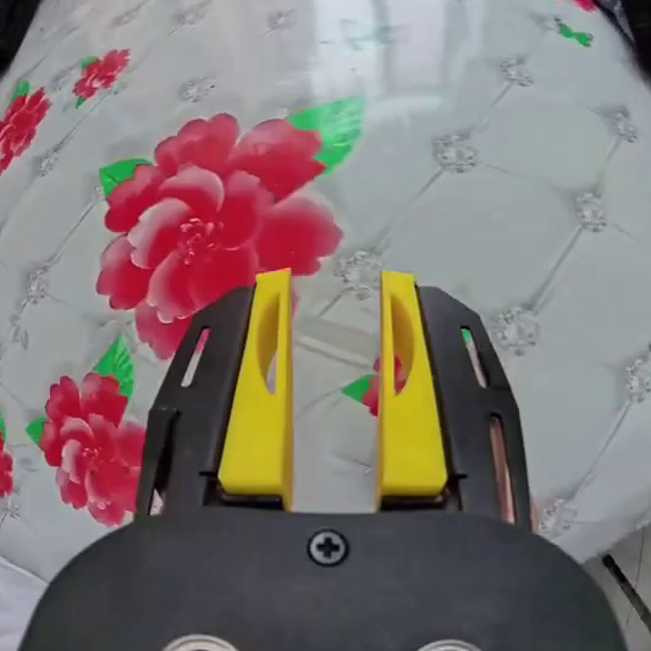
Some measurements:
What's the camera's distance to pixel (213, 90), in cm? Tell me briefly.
The range from the camera to pixel (213, 90) is 33.3 cm.

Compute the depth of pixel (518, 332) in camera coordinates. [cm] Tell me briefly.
The distance from the camera to pixel (518, 332) is 27.9 cm.

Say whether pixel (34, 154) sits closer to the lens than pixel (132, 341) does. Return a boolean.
false

